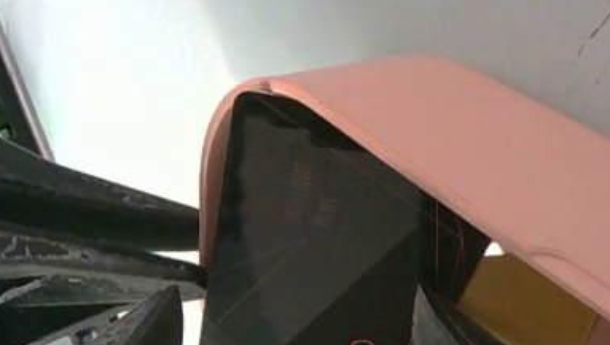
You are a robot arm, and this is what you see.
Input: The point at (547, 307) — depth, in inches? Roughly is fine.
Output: Roughly 5 inches
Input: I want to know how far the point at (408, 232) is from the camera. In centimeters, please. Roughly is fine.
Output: Roughly 14 centimeters
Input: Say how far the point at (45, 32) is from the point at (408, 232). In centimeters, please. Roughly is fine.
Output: Roughly 30 centimeters
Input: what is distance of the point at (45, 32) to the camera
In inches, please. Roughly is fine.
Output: Roughly 15 inches
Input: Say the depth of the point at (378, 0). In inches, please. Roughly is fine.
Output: Roughly 6 inches
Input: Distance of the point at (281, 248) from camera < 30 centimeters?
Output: Yes
